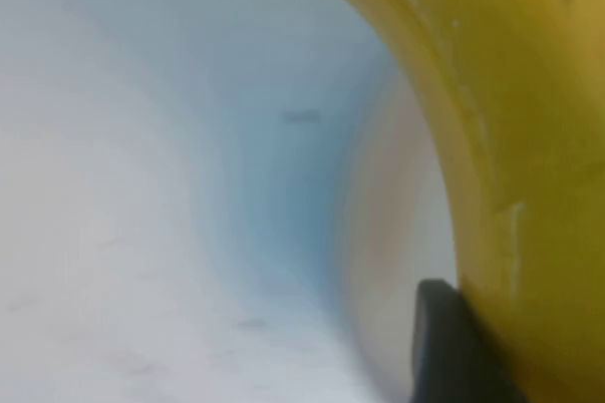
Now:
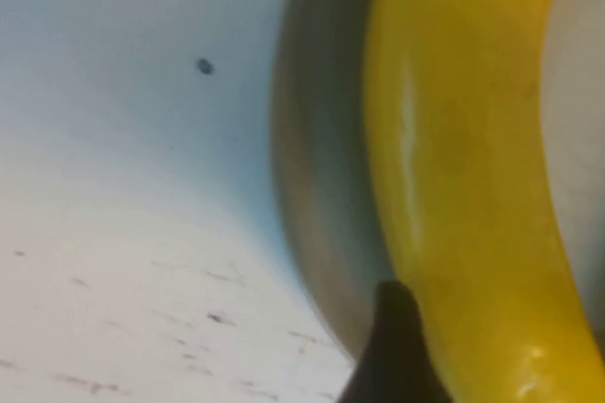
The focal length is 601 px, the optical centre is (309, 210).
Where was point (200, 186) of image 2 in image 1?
[268, 199]
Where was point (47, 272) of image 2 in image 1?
[132, 244]
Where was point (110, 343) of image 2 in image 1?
[167, 314]
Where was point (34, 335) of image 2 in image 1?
[108, 295]
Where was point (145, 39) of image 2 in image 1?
[252, 76]
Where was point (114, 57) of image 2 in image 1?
[225, 85]
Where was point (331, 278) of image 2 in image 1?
[358, 295]
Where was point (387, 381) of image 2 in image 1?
on the gripper
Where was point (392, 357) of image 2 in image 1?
on the gripper
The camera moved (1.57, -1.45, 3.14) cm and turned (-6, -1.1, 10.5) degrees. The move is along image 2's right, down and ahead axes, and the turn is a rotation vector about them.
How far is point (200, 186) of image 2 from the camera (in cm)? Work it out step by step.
Same point in image 1: (268, 199)
Lens distortion: small
Without the rotation = (268, 199) rotated by (6, 1.1, -10.5) degrees = (272, 143)
Shift in x = 272 - 200 = 72 px
Pixels from centre = 272 - 309 = -37 px
Depth = (focal length * move right - pixels from centre * move ahead) / shift = (601 * 1.57 - (-37) * 3.14) / 72 = (943.57 - (-116.18)) / 72 = 1059.75 / 72 = 14.7 cm
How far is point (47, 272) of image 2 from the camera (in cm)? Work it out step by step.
Same point in image 1: (132, 244)
Lens distortion: small
Without the rotation = (132, 244) rotated by (6, 1.1, -10.5) degrees = (148, 212)
Shift in x = 148 - 47 = 101 px
Pixels from centre = 148 - 309 = -161 px
Depth = (focal length * move right - pixels from centre * move ahead) / shift = (601 * 1.57 - (-161) * 3.14) / 101 = (943.57 - (-505.54)) / 101 = 1449.11 / 101 = 14.3 cm
